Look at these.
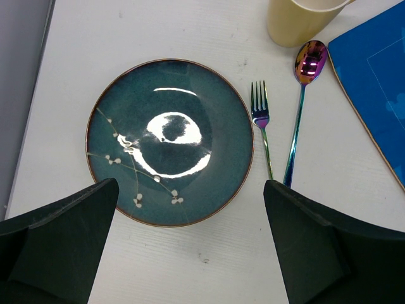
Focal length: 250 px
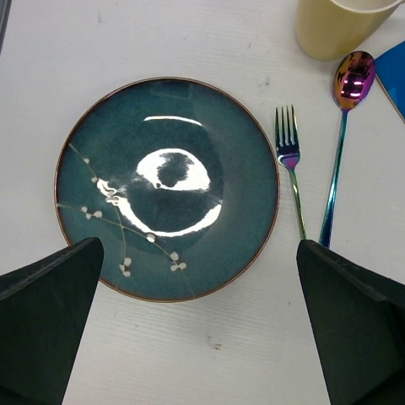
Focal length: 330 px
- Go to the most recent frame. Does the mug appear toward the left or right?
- Right.
